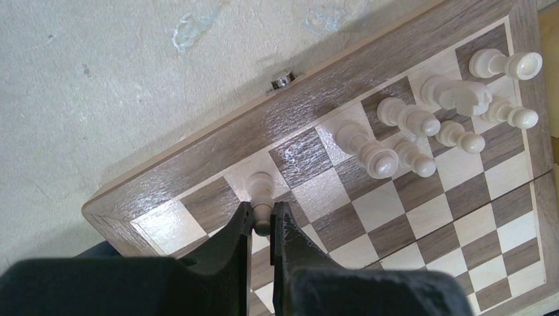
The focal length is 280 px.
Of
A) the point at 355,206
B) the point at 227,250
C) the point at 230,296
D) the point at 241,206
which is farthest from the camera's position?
the point at 355,206

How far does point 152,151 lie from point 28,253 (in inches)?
4.66

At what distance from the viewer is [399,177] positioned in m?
0.19

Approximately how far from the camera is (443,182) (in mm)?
193

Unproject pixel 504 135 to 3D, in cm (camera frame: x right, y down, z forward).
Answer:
(14.7, -1.7, 18.7)

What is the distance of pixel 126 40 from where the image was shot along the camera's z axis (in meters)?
0.16

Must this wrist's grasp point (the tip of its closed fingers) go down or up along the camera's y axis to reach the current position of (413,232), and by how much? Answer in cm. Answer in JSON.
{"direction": "down", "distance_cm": 2.8}

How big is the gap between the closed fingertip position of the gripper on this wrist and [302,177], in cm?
3.8

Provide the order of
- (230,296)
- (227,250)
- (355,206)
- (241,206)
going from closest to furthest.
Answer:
(230,296), (227,250), (241,206), (355,206)

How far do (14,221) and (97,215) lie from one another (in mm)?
71

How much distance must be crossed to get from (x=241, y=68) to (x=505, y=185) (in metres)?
0.20

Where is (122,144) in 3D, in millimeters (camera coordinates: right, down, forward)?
(-102, -10, 178)

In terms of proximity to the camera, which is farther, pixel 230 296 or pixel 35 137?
pixel 35 137

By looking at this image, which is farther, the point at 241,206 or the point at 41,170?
the point at 41,170

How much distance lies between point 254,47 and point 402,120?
0.09 meters

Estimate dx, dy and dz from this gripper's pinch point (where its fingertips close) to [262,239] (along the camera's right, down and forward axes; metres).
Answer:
(-0.006, 0.028, 0.041)

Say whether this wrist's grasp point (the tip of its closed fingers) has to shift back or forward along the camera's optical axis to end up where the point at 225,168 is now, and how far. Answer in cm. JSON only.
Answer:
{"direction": "forward", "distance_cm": 1.9}

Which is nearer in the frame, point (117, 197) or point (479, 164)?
point (117, 197)

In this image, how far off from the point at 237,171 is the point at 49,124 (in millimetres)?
116

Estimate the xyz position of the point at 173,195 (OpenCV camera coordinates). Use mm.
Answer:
(-66, 21, 169)

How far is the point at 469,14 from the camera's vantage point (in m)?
0.15

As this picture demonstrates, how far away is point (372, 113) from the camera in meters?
0.17

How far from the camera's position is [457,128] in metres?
0.17

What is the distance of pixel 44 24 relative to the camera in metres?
0.15

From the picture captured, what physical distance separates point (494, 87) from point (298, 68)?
4.76 inches

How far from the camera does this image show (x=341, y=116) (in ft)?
0.54

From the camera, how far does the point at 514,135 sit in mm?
188
